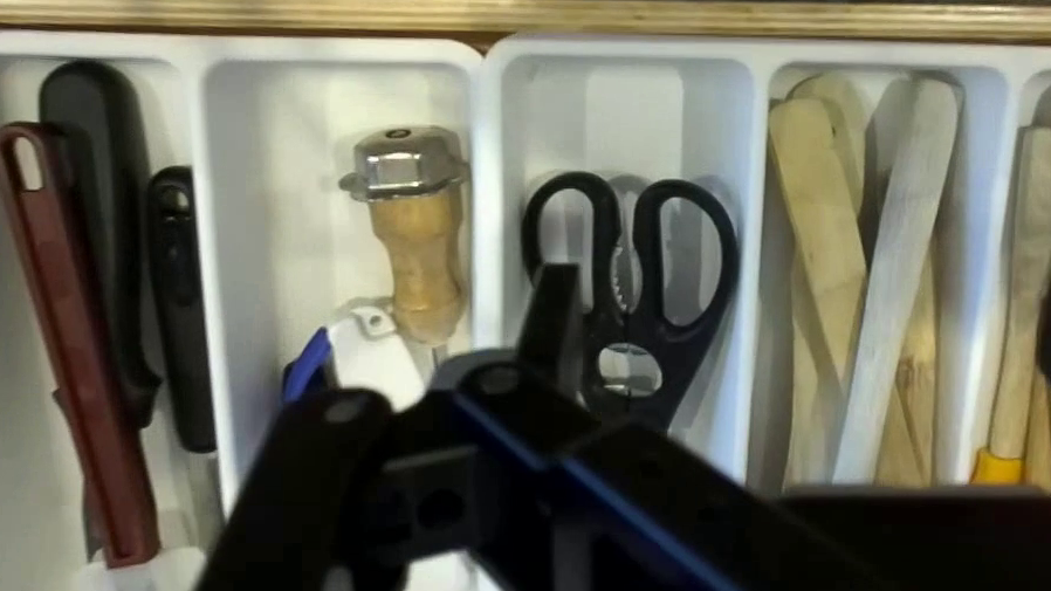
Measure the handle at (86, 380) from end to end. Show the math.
Physical span ≈ 17.0 cm
Opposite edges: (18, 123), (135, 563)
Apparent span = sqrt((135 - 18)^2 + (563 - 123)^2) = 455 px
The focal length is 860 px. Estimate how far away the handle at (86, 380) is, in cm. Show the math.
Depth = focal length * physical span / apparent span = 860 * 17.0 / 455 = 32.1 cm
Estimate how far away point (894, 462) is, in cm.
35.9
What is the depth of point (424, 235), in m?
0.322
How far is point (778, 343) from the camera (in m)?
0.364
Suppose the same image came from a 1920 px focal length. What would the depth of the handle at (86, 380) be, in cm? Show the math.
Depth = focal length * physical span / apparent span = 1920 * 17.0 / 455 = 71.7 cm
